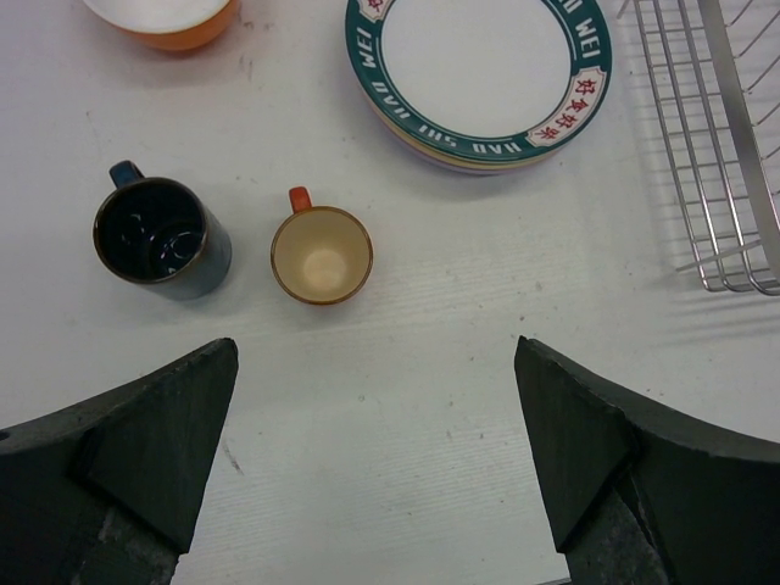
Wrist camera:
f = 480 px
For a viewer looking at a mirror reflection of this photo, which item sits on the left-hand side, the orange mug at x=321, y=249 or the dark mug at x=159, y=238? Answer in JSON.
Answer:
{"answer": "the orange mug"}
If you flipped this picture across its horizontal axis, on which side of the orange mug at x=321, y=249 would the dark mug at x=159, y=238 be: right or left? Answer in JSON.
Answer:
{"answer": "left"}
